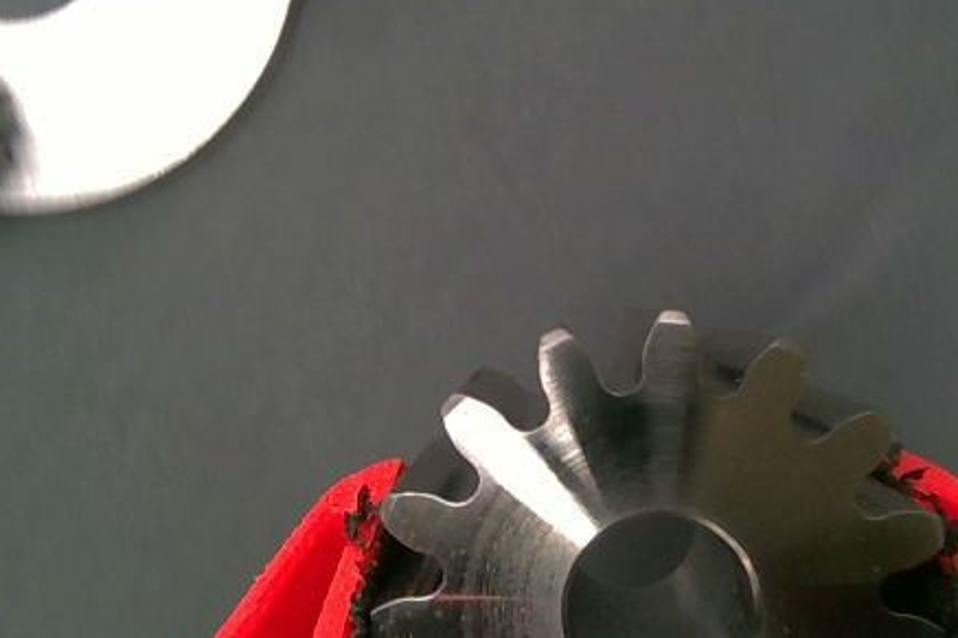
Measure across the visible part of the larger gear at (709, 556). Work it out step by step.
Actual size ≈ 4.5 cm
Opposite edges: (424, 556), (934, 556)
Size in the image = 934 - 424 = 510 px
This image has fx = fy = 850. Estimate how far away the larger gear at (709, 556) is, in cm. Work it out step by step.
Distance = focal length * actual size / size in the image = 850 * 4.5 / 510 = 7.5 cm
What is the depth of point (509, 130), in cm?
22.6
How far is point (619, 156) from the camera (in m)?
0.23
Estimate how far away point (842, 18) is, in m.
0.23
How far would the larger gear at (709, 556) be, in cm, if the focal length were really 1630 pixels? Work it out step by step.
Distance = focal length * actual size / size in the image = 1630 * 4.5 / 510 = 14.4 cm
